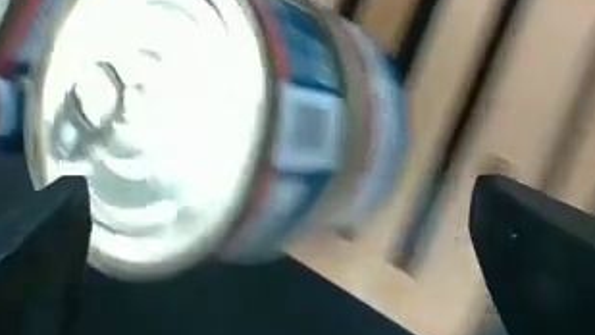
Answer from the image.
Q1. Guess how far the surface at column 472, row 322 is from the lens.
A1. 19.7 centimeters

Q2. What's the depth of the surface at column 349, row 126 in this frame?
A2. 16.8 centimeters

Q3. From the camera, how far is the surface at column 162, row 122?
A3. 15.2 centimeters

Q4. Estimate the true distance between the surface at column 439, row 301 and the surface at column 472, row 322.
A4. 1.1 centimeters

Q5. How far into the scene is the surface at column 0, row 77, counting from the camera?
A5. 21.5 centimeters

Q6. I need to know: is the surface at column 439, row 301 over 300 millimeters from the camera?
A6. nope

